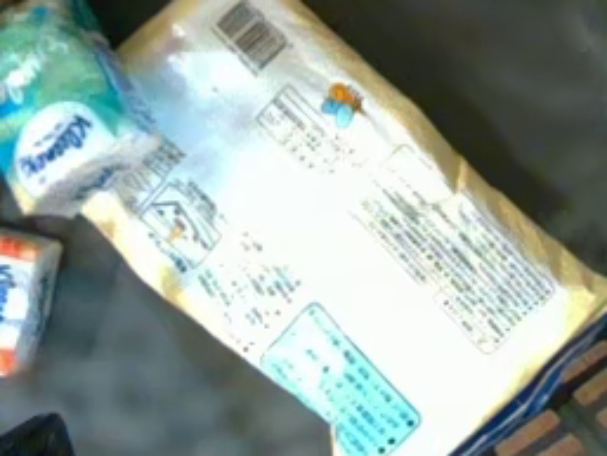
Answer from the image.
**how far behind the spot at (459, 289), depth-wise, is the spot at (76, 445)?**
2.7 inches

**how far away is the spot at (197, 64) from the camera in this shot**
11.7 inches

**I'd like the distance from the camera to the spot at (246, 38).**
11.5 inches

**Given 7 inches, is the spot at (405, 246) nearer the camera than that? Yes or no?**
No

**Could you work out the distance between the spot at (383, 121) and the spot at (246, 38)?**
2.4 inches

